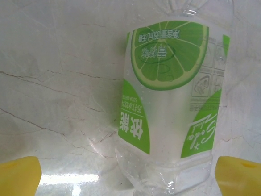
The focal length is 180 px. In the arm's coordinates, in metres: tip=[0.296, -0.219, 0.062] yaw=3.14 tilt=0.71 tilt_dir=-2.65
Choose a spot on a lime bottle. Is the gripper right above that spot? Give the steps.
Lime bottle: at (173, 104)
Going straight down, the gripper lands at: (92, 142)
Error right in the picture ≈ 0.020 m
Error up in the picture ≈ 0.032 m
Picture right, in the arm's axes = (cos(yaw), sin(yaw)) = (cos(3.14), sin(3.14)) = (-1.000, 0.002)
Picture up, in the arm's axes = (-sin(yaw), cos(yaw)) = (-0.002, -1.000)
Move = error right · picture right + error up · picture up = 0.020 · (-1.000, 0.002) + 0.032 · (-0.002, -1.000) = (-0.020, -0.032) m
Goal = tip + move = (0.296, -0.219) + (-0.020, -0.032) = (0.276, -0.251) m
Length of the move = √((-0.020)² + (-0.032)²) = 0.038 m
Lined up (within 0.02 m)? 0.038 ≥ 0.02, so no
